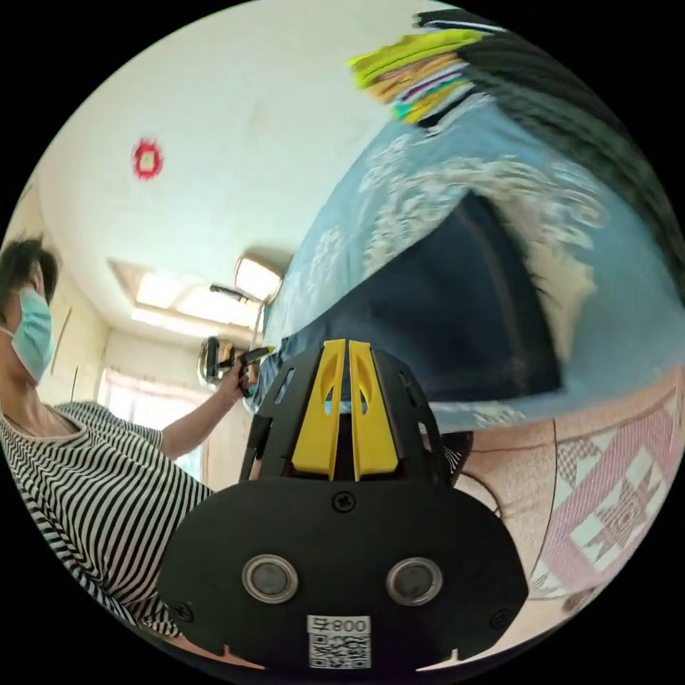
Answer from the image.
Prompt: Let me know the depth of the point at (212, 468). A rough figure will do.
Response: 3.54 m from the camera.

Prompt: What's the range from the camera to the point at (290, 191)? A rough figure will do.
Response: Around 1.04 m.

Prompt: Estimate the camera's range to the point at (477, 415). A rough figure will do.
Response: I'd estimate 0.24 m.

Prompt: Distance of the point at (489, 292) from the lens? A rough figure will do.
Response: It's about 0.22 m away.

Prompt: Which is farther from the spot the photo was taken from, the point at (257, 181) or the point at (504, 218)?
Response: The point at (257, 181) is farther.

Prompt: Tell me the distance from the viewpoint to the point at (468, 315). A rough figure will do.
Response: Roughly 0.24 m from the viewpoint.

